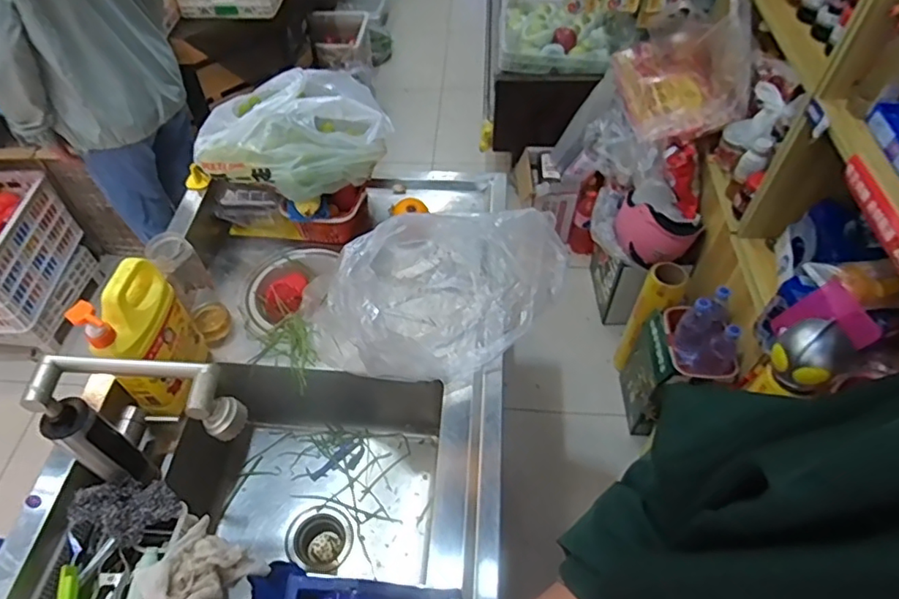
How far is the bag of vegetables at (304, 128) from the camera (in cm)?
99.4
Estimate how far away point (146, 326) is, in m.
0.774
